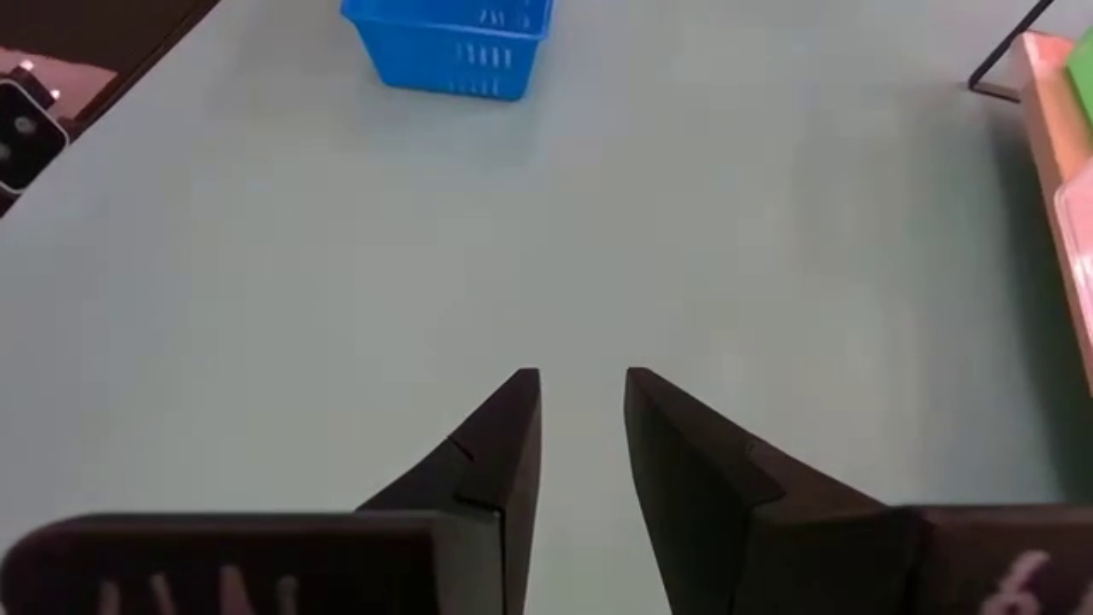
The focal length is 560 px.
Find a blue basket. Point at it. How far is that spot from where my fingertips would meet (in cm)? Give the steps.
Where the fingertips would meet: at (597, 401), depth ~ 10.9 cm
Blue basket: at (450, 45), depth ~ 30.5 cm
Forward = object depth - fingertip depth = 30.5 - 10.9 = 19.6 cm
Right of the fingertips ~ -6.2 cm
Down from the fingertips ~ -16.1 cm
Straight-line distance = sqrt(forward**2 + right**2 + down**2) = sqrt(19.6**2 + (-6.2)**2 + (-16.1)**2) = 26.1 cm
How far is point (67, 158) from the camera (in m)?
0.295
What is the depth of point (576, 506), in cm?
23.4
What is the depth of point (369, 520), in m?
0.036
